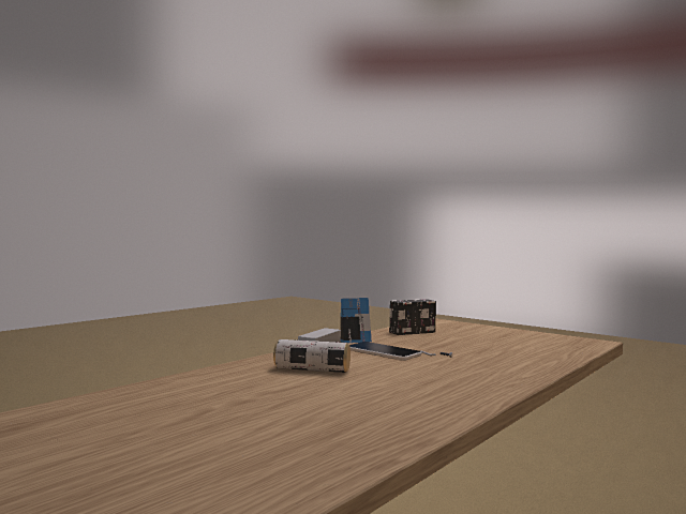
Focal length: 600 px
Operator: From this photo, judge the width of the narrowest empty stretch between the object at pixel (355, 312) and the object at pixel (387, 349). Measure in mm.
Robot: 29 millimetres
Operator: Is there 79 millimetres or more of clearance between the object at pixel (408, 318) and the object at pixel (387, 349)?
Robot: yes
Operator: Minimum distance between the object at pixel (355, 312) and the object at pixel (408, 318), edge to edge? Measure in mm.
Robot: 97 millimetres
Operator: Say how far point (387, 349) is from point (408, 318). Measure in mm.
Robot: 230 millimetres
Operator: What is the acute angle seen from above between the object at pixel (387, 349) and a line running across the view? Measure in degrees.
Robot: 39 degrees
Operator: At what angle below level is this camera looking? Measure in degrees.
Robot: 3 degrees
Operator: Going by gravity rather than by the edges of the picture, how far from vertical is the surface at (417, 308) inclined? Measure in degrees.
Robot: 0 degrees
